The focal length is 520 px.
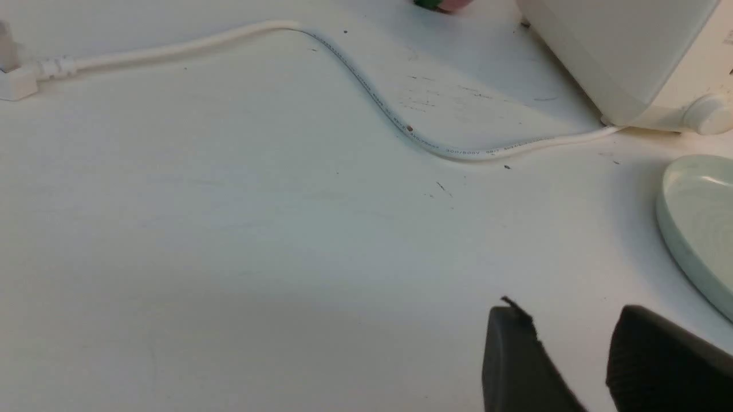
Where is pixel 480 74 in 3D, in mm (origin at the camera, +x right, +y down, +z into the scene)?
(92, -115, 429)

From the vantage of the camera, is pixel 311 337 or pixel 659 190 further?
pixel 659 190

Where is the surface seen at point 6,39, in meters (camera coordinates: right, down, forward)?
(-0.181, -0.086, 0.257)

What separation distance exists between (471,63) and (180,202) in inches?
11.22

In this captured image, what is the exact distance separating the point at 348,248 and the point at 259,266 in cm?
4.5

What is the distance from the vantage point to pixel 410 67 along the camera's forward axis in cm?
40.2

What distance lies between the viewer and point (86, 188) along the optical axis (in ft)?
0.792

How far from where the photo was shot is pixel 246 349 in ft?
0.675

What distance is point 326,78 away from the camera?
36.0 centimetres

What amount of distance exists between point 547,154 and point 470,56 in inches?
4.97

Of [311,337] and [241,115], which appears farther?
[241,115]

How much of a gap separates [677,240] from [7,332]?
344 millimetres

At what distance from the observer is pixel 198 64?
333mm

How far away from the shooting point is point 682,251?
1.024 feet

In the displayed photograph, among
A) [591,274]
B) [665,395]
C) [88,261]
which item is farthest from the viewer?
[591,274]

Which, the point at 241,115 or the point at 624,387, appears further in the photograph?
the point at 241,115

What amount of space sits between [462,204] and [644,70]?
18.2 cm

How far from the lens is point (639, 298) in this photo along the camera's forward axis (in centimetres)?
29.5

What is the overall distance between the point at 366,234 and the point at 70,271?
0.132m

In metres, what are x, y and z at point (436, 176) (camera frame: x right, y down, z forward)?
(0.040, -0.022, 0.315)

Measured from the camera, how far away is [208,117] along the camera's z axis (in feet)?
0.982

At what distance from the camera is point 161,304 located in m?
0.210

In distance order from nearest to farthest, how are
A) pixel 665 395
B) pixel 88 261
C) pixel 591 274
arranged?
1. pixel 665 395
2. pixel 88 261
3. pixel 591 274
